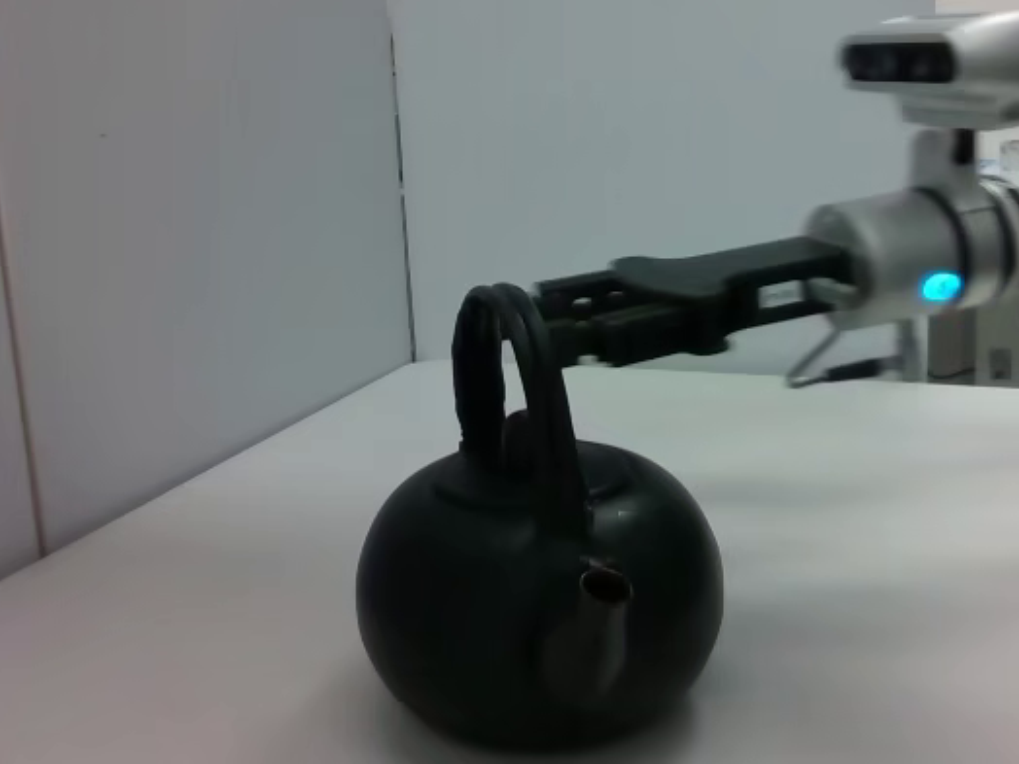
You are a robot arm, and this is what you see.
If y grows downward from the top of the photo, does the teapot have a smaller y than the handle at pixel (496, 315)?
no
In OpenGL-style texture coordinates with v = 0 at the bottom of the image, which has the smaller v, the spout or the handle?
the spout
